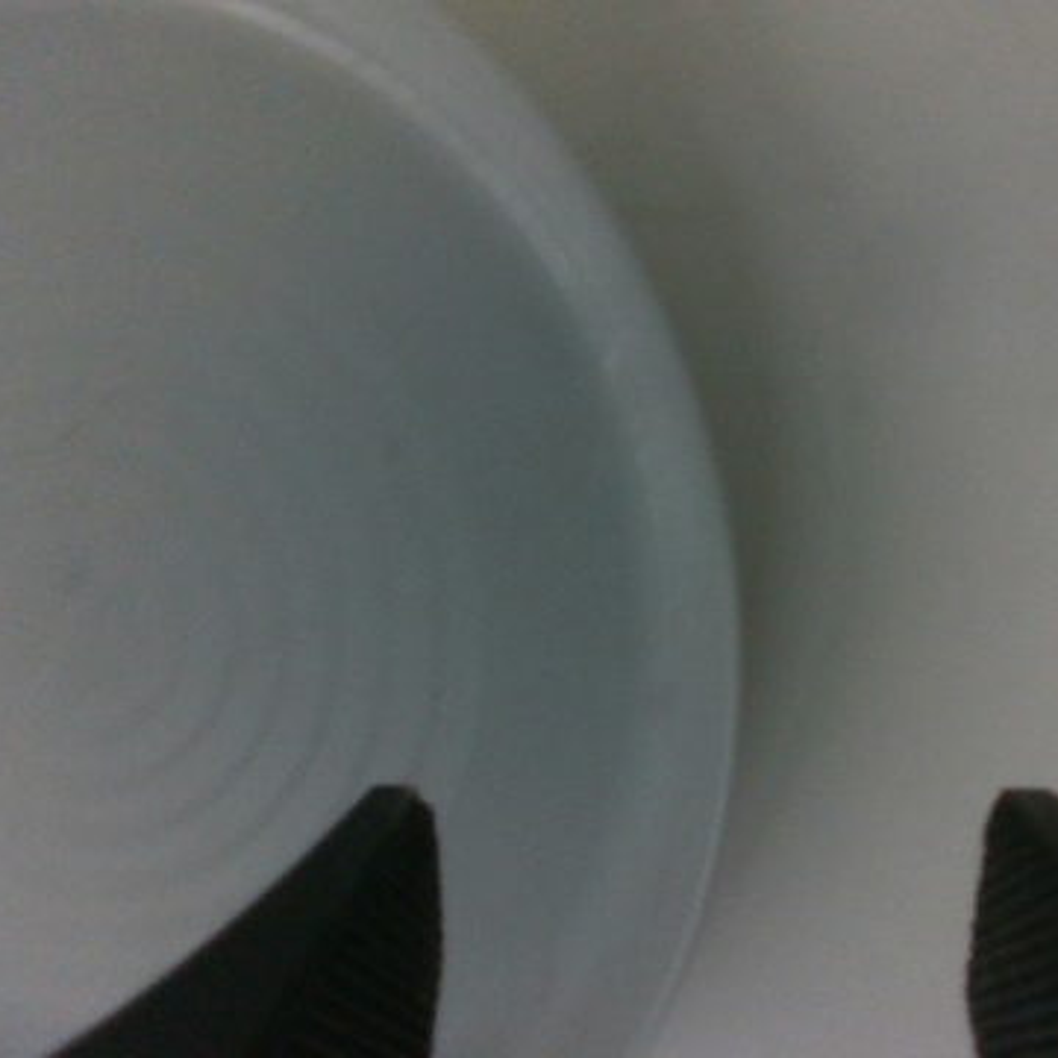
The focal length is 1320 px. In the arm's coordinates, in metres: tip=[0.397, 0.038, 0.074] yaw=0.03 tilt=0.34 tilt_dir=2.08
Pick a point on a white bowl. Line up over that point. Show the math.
White bowl: at (207, 504)
Where the gripper would land: (747, 760)
Gap right in the image ≈ -0.073 m
Gap up in the image ≈ 0.033 m
Image right, in the arm's axes = (cos(yaw), sin(yaw)) = (cos(0.03), sin(0.03)) = (1.000, 0.030)
Image up, in the arm's axes = (-sin(yaw), cos(yaw)) = (-0.030, 1.000)
Move = gap right × image right + gap up × image up = -0.073 × (1.000, 0.030) + 0.033 × (-0.030, 1.000) = (-0.074, 0.031) m
Goal = tip + move = (0.397, 0.038) + (-0.074, 0.031) = (0.323, 0.069) m
Distance to move = √((-0.074)² + 0.031²) = 0.080 m
Lined up before moving (within 0.02 m)? 0.080 ≥ 0.02, so no
